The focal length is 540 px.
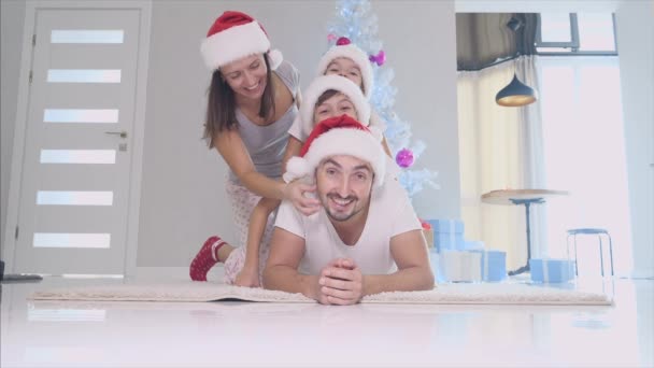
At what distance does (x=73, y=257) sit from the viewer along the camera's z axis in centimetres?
402

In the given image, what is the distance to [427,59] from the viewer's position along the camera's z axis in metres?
4.10

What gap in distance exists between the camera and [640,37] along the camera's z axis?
481 centimetres

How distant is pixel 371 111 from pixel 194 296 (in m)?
1.04

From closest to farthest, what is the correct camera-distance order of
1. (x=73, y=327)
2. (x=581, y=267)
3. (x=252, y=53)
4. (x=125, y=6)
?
1. (x=73, y=327)
2. (x=252, y=53)
3. (x=125, y=6)
4. (x=581, y=267)

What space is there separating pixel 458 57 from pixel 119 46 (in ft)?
13.5

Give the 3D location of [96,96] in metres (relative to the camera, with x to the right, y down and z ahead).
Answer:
(-1.80, -0.68, 4.20)

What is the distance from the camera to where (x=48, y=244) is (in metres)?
4.05

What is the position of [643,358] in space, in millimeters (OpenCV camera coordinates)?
(367, 203, 625)

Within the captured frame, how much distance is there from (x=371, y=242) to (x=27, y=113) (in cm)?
378

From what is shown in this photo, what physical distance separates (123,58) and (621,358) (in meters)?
4.28

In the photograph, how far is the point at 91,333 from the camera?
2.58ft

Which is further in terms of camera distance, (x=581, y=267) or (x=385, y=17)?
(x=581, y=267)

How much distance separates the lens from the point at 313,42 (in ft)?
13.5

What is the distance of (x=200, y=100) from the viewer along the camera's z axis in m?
4.07

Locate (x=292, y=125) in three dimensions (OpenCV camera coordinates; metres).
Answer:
(-0.13, -0.21, 1.93)

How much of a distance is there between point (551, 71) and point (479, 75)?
2.73 ft

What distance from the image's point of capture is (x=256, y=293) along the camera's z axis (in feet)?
4.47

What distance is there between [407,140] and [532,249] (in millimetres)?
3301

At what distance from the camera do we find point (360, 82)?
2125mm

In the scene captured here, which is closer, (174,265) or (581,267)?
(174,265)

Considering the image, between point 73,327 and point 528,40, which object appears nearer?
point 73,327

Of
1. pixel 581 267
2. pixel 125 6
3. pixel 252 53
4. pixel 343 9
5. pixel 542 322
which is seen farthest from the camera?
pixel 581 267
